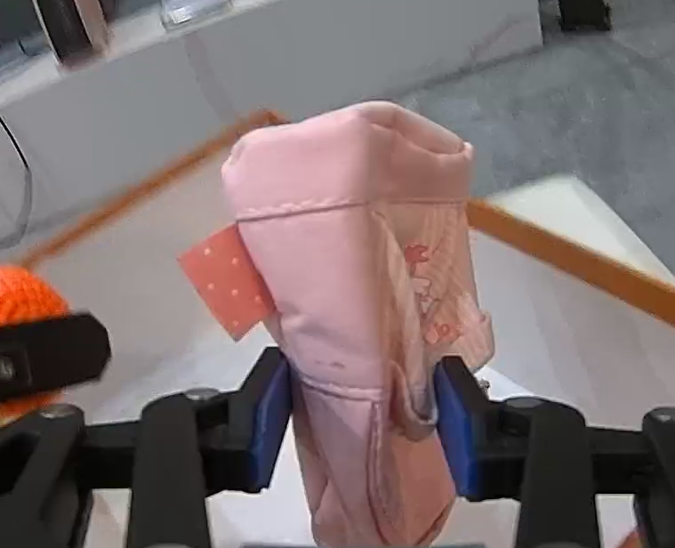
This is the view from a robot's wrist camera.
Give the depth of the spot at pixel (156, 52) relative to the camera. In inches, please. Roughly is fine. Format: JSON
=> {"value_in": 51}
Compute the depth of the spot at pixel (44, 147) in camera coordinates. In inches, please. Roughly is fine. Format: JSON
=> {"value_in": 53}
Estimate the camera's range to the spot at pixel (179, 12). In inches, please. Roughly is fine. Format: JSON
=> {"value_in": 53}
Which object has the greater depth, the spot at pixel (171, 528) or the spot at pixel (378, 212)? Format: JSON
=> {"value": "spot at pixel (378, 212)"}
What depth does the camera see the spot at pixel (168, 198) at? In inches, please. Roughly is fine. Format: JSON
=> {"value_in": 14}
camera to the spot at pixel (301, 163) distance pls
In inches, please. Roughly is fine. Format: JSON
=> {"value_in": 5}
